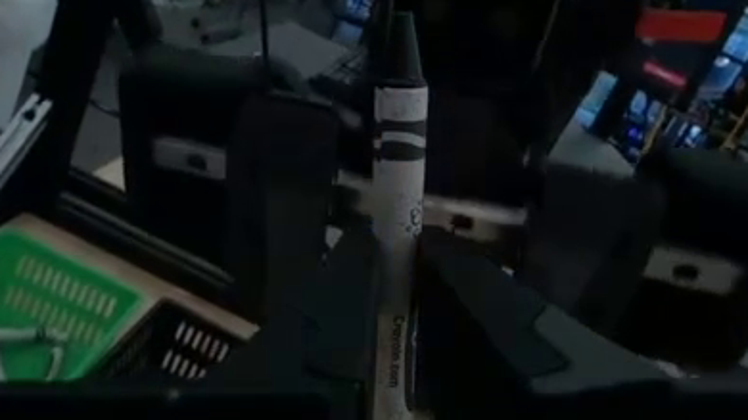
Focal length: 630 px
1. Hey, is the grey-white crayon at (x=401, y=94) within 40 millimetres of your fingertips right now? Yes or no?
Yes.
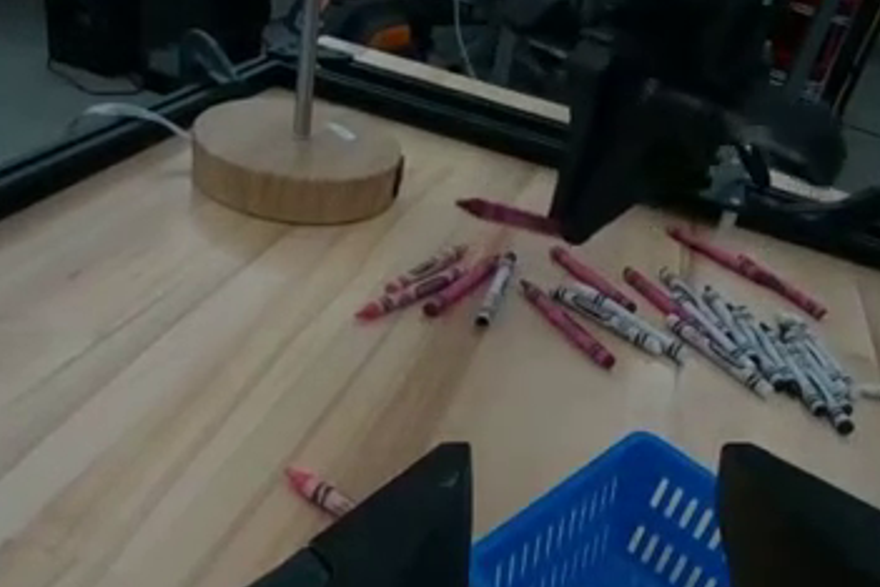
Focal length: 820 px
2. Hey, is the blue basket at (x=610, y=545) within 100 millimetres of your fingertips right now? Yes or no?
No.
